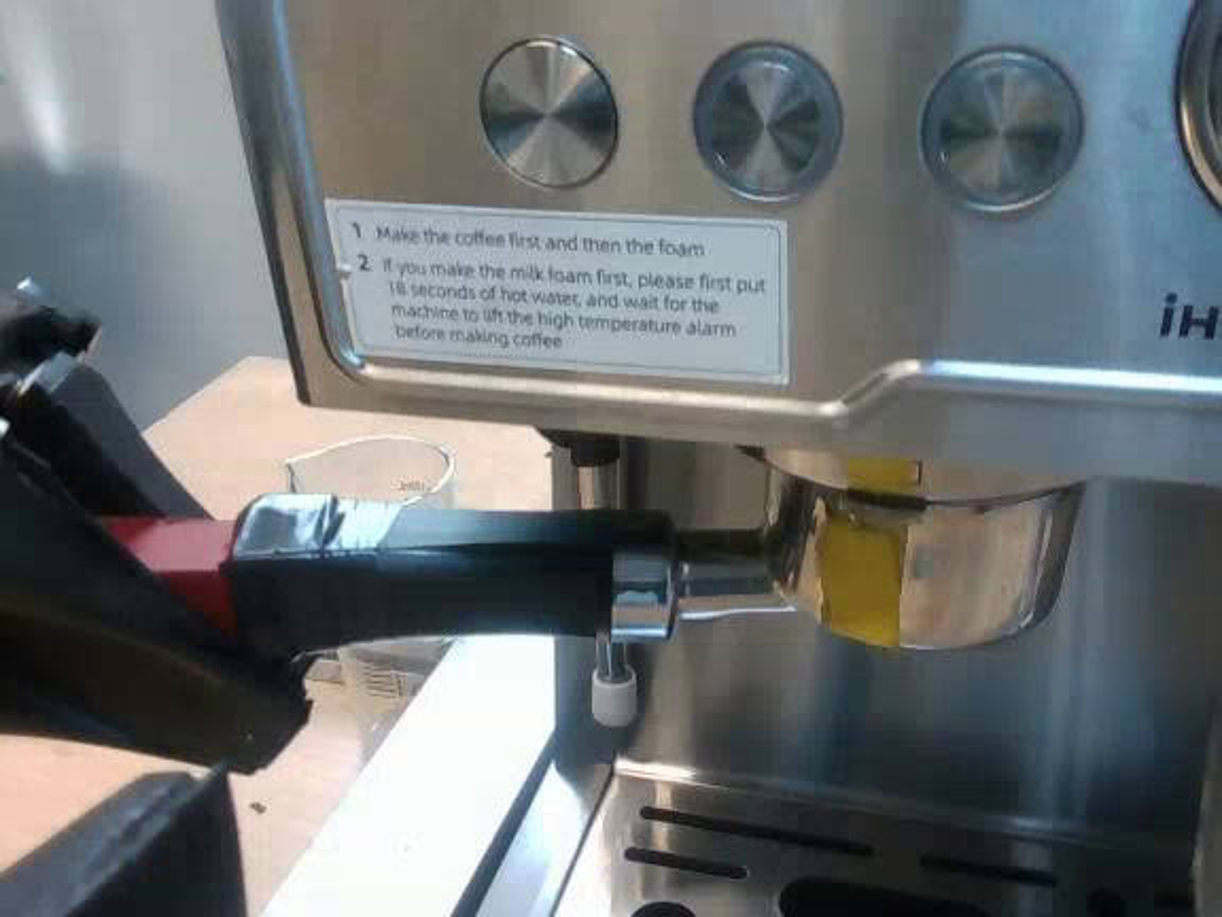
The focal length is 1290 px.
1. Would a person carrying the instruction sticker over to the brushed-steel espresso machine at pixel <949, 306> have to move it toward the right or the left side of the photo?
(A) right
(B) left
(A) right
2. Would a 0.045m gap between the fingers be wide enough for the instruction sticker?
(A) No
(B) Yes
(B) Yes
